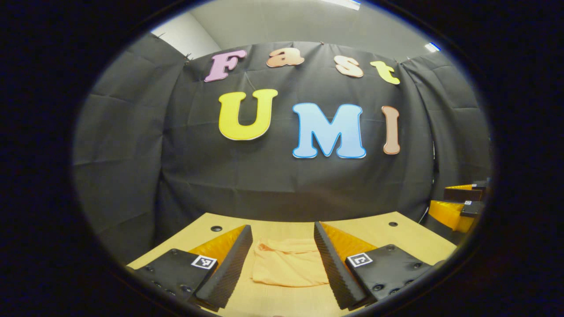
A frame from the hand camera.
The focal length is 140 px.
The spot at (x=226, y=82) is at a depth of 658 millimeters.
The 3D distance between the spot at (x=166, y=147) and the spot at (x=279, y=183) comes to 784 millimeters.
The distance from the camera to the spot at (x=220, y=145) is 676 millimeters.
From the viewpoint of this photo, the spot at (x=356, y=80) is 581 millimeters away.
From where the picture was taken, the spot at (x=166, y=147) is about 697 millimeters away.
In camera coordinates, the spot at (x=347, y=141) has a depth of 620 millimeters.
The depth at the spot at (x=279, y=183) is 666 millimeters.
Relative to the camera, the spot at (x=300, y=182) sits at a depth of 656 millimeters.
